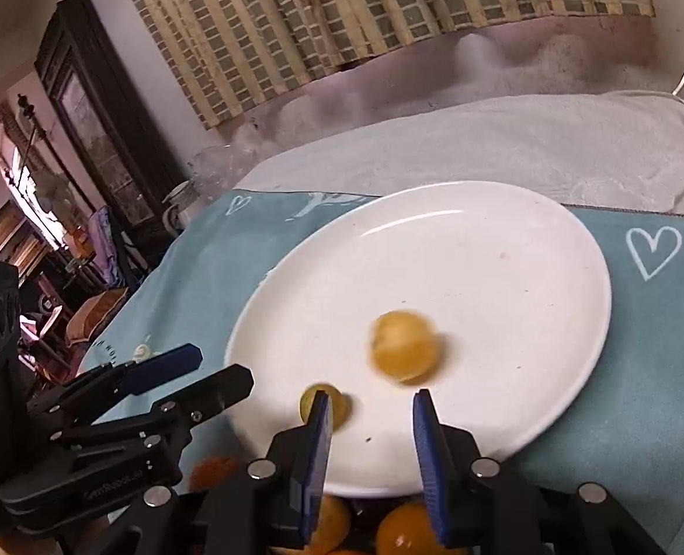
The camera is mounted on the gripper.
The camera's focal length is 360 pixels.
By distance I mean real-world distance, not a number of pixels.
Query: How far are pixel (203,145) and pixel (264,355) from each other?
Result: 144.4 cm.
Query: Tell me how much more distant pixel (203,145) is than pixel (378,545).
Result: 130.8 cm.
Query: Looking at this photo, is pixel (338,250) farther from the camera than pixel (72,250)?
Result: No.
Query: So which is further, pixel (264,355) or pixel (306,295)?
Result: Pixel (306,295).
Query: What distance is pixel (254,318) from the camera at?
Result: 28.4 cm.
